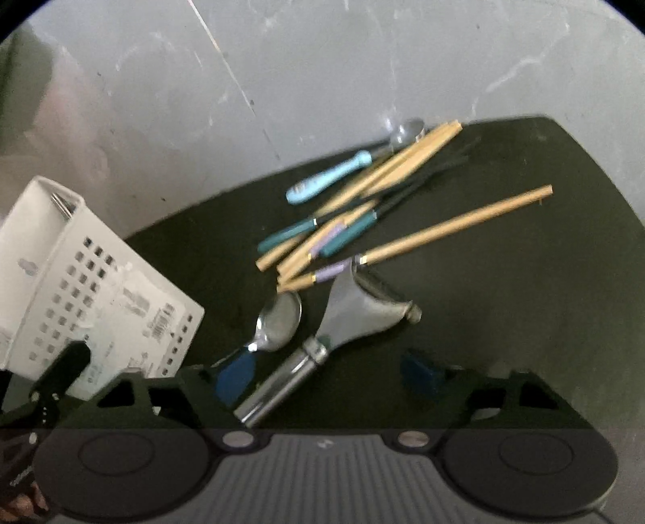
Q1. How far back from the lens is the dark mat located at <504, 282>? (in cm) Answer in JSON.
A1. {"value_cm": 17.6}

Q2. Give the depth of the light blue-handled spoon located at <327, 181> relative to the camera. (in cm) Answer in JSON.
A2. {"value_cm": 26.6}

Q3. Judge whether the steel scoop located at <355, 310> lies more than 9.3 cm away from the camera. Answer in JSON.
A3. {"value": true}

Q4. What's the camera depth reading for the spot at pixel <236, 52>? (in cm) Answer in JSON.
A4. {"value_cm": 19.3}

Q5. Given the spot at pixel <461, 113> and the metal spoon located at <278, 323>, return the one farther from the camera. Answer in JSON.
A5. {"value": "spot at pixel <461, 113>"}

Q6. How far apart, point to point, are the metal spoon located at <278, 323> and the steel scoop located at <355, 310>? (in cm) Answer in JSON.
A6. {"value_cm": 5.4}

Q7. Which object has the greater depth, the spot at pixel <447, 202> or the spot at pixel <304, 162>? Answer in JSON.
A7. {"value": "spot at pixel <304, 162>"}

